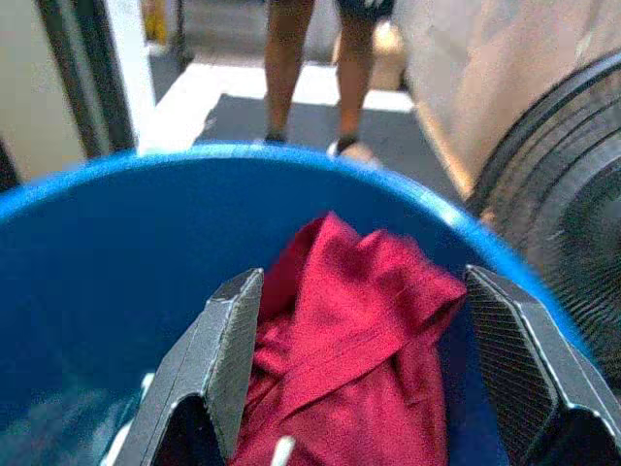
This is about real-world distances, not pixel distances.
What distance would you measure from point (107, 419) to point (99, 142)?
807 millimetres

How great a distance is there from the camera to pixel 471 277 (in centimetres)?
10.7

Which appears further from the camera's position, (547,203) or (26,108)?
(26,108)

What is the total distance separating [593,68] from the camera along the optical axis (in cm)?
29.9

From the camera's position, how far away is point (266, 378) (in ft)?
0.749

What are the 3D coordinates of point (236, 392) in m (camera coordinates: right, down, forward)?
(-0.016, 0.033, 0.084)

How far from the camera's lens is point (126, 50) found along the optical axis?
1005 mm

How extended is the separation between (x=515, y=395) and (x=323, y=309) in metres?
0.150

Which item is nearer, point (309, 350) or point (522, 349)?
point (522, 349)

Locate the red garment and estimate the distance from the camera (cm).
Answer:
(349, 349), 21.7 cm

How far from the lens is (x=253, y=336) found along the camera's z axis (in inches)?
3.89

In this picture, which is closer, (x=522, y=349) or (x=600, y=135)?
(x=522, y=349)

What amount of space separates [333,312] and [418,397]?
7.4 cm

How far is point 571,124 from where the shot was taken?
0.313 meters

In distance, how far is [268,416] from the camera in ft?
0.701

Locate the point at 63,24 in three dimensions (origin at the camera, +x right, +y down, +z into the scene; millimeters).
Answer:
(-501, -424, 799)

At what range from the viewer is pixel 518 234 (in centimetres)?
35.4

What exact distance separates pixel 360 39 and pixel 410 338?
40.75 inches
